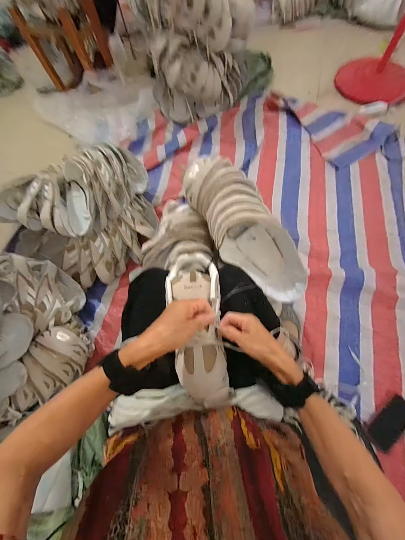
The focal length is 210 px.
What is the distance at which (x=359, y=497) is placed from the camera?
0.244 metres

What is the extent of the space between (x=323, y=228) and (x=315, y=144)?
46.5 cm

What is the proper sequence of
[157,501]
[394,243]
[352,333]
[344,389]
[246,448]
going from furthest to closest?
[394,243]
[352,333]
[344,389]
[246,448]
[157,501]

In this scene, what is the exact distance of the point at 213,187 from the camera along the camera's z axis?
20.51 inches

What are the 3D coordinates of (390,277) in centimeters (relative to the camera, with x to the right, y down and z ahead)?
(67.0, 2.6, 73.5)

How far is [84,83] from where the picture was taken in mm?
1069

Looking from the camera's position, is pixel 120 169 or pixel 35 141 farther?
pixel 35 141

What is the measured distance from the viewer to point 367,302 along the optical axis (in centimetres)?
71.5

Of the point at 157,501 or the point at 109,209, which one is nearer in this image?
the point at 157,501

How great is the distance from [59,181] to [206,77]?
774mm

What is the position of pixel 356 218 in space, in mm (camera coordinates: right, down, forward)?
(628, -210, 839)

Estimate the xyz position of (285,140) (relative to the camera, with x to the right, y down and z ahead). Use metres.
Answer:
(0.406, -0.635, 1.010)

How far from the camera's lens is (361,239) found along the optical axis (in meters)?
0.802

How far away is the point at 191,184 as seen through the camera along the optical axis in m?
0.538

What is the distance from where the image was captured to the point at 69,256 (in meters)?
0.734

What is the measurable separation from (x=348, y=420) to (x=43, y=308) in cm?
95.6

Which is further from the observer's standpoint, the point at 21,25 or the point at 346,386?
the point at 21,25

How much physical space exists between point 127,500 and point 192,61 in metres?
1.307

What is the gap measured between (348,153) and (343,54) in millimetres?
797

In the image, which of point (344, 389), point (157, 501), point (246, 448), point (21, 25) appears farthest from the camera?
point (21, 25)

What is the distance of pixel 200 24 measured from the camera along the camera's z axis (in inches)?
30.84

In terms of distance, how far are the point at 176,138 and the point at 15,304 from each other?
0.953 metres

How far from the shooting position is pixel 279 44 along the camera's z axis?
1.254m
